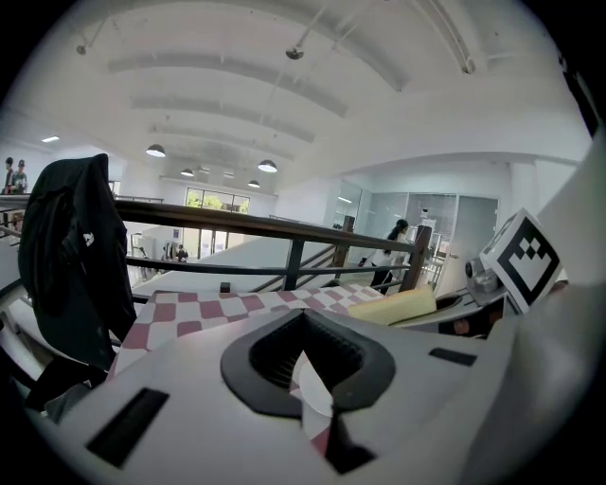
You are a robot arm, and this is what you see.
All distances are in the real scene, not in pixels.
| point 237,329–point 328,181 distance | 138.3 inches |
| depth reading for point 288,146 | 157.1 inches |
| point 288,146 / point 386,336 distance | 196.2 inches |
